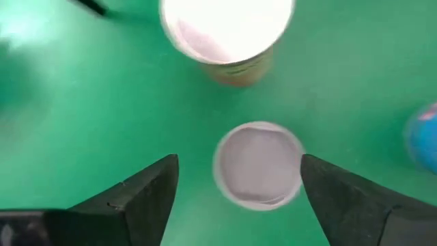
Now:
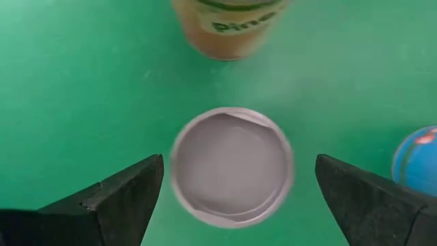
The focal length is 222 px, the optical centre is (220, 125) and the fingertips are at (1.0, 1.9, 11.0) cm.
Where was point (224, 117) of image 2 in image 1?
[248, 130]
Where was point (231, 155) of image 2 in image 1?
[257, 156]
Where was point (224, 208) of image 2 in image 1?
[261, 198]
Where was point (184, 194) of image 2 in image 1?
[231, 191]
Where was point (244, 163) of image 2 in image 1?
[268, 160]
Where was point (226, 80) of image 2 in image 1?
[245, 102]
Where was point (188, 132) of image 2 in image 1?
[224, 145]
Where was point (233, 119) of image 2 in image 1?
[254, 131]
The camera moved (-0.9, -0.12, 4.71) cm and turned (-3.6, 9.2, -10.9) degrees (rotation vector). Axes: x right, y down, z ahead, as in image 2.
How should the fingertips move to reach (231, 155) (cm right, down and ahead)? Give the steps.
Match in image 1: (257, 156)
Lens distortion: small
Corrected for the turn = (257, 156) rotated by (3.6, -9.2, 10.9) degrees = (216, 145)
Disparity in x = 216 - 231 = -15 px
Pixels from centre = 216 - 220 = -4 px
Depth = (focal length * move right - pixels from centre * move ahead) / disparity = (222 * (-0.9) - (-4) * 4.71) / (-15) = (-199.8 - (-18.84)) / (-15) = -180.96 / (-15) = 12.1 cm
Right of the camera = (x - centre x) * depth / focal length = (231 - 220) * 12.1 / 222 = 0.6 cm
Down from the camera = (y - centre y) * depth / focal length = (155 - 125) * 12.1 / 222 = 1.6 cm
Offset = (right, down, depth) - fingertips = (0.6, 1.6, 12.1) - (1.0, 1.9, 11.0) = (-0.4, -0.3, 1.1) cm
Between the fingers? maybe
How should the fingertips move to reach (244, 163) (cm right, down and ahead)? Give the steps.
Match in image 1: (268, 160)
Lens distortion: small
Corrected for the turn = (268, 160) rotated by (3.6, -9.2, 10.9) degrees = (226, 150)
Disparity in x = 226 - 244 = -18 px
Pixels from centre = 226 - 220 = 6 px
Depth = (focal length * move right - pixels from centre * move ahead) / disparity = (222 * (-0.9) - 6 * 4.71) / (-18) = (-199.8 - 28.26) / (-18) = -228.06 / (-18) = 12.7 cm
Right of the camera = (x - centre x) * depth / focal length = (244 - 220) * 12.7 / 222 = 1.4 cm
Down from the camera = (y - centre y) * depth / focal length = (163 - 125) * 12.7 / 222 = 2.2 cm
Offset = (right, down, depth) - fingertips = (1.4, 2.2, 12.7) - (1.0, 1.9, 11.0) = (0.4, 0.3, 1.7) cm
Between the fingers? no
